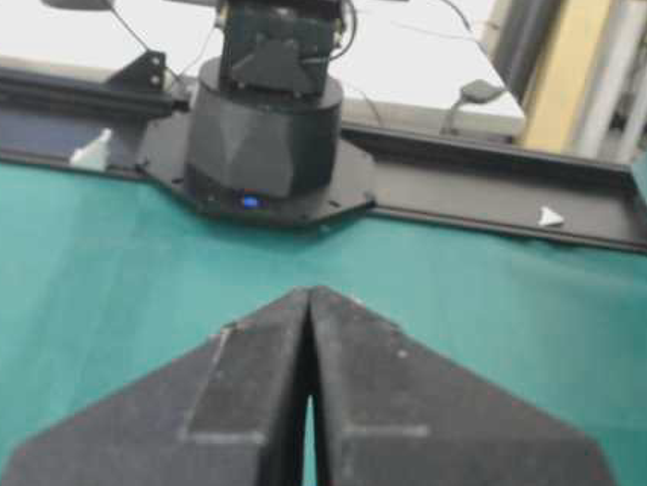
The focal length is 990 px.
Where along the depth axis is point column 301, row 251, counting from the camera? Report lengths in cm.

about 72.2 cm

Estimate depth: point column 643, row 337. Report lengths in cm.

about 69.3 cm

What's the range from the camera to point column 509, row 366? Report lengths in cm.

about 63.7 cm

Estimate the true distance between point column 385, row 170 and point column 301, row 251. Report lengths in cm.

about 18.7 cm

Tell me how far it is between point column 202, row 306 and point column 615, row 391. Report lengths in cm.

about 27.1 cm

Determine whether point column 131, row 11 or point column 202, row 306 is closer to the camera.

point column 202, row 306

